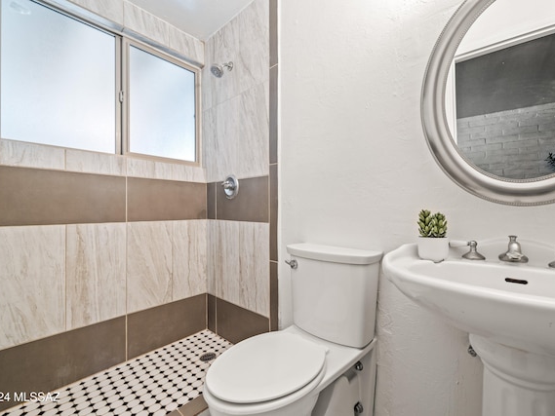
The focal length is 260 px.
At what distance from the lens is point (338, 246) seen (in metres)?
1.14

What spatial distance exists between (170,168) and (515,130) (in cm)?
173

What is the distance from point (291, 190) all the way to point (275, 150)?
0.24 metres

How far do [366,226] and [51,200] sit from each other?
1.48 m

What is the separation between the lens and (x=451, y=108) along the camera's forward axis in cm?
85

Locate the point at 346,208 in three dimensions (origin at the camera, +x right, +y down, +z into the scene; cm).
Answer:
(30, 0, 112)

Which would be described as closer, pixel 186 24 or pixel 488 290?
pixel 488 290

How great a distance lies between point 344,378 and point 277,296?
541 mm

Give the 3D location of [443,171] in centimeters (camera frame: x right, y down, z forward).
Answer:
(56, -12, 86)

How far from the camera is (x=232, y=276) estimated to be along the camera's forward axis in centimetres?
169

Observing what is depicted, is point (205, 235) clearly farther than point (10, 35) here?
Yes

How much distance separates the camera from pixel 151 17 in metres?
1.66

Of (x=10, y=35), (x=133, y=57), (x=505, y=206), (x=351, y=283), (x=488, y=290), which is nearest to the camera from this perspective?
(x=488, y=290)

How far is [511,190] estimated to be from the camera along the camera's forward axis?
2.41 ft

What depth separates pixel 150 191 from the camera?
1.65 meters

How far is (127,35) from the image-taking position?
160cm

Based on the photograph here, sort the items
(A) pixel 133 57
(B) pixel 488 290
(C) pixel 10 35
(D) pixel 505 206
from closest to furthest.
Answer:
(B) pixel 488 290, (D) pixel 505 206, (C) pixel 10 35, (A) pixel 133 57

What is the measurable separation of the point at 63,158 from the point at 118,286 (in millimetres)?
730

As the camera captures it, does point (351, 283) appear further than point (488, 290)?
Yes

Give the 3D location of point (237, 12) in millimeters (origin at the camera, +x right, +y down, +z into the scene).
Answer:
(-241, -1198, 1612)

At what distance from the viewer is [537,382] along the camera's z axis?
57 centimetres

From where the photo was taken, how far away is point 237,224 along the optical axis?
1.65 metres

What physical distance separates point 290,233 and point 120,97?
130 centimetres
